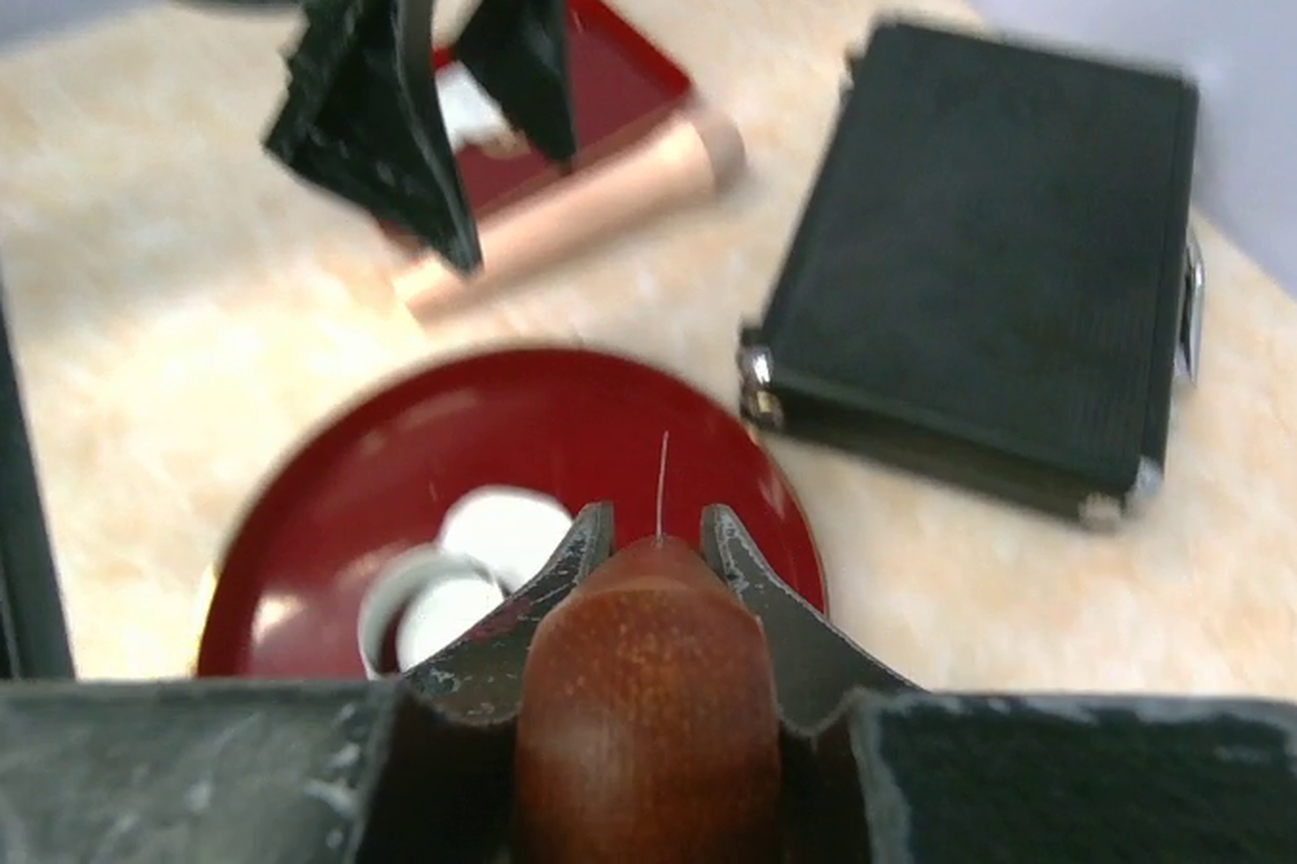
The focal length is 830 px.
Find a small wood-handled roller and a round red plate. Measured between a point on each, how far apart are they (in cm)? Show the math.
Small wood-handled roller: pixel (682, 163), depth: about 51.3 cm
Round red plate: pixel (541, 418), depth: about 47.0 cm
Difference in the image plane: about 17.6 cm
Depth difference = 51.3 - 47.0 = 4.3 cm
Straight-line distance = sqrt(difference in the image plane^2 + depth difference^2) = sqrt(17.6^2 + 4.3^2) = 18.1 cm
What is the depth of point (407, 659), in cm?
40.3
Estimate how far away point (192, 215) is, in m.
0.548
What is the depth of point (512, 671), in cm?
7.8
